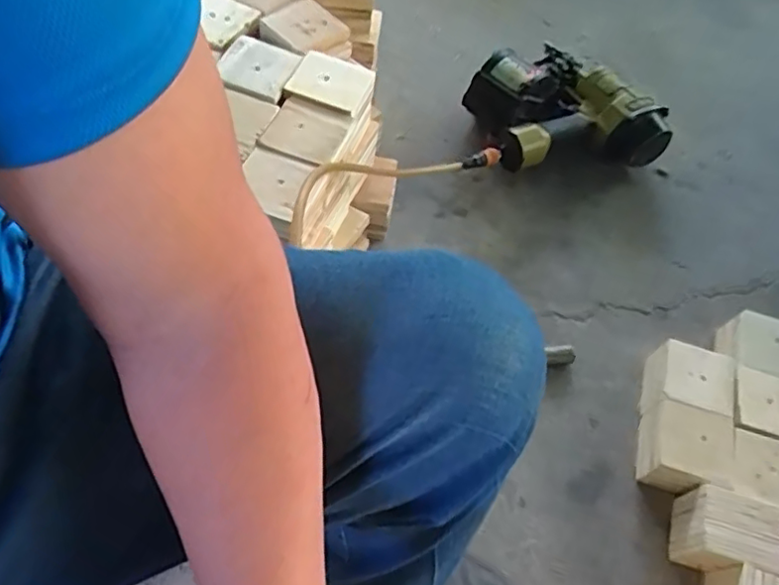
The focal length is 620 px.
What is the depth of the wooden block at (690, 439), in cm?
81.2
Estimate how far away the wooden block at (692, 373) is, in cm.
85.5
